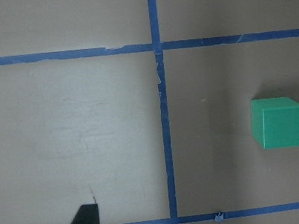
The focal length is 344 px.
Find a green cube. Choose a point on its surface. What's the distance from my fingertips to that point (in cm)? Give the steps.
Where the fingertips would meet: pixel (201, 210), depth ≈ 16.0 cm
Green cube: pixel (277, 121), depth ≈ 39.9 cm
Forward = object depth - fingertip depth = 39.9 - 16.0 = 23.9 cm
Right of the fingertips ≈ 10.6 cm
Down from the fingertips ≈ -1.7 cm
Distance = sqrt(forward^2 + right^2 + down^2) = sqrt(23.9^2 + 10.6^2 + (-1.7)^2) = 26.2 cm
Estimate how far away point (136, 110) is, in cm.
43.6
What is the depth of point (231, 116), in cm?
44.6
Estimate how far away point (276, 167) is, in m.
0.465
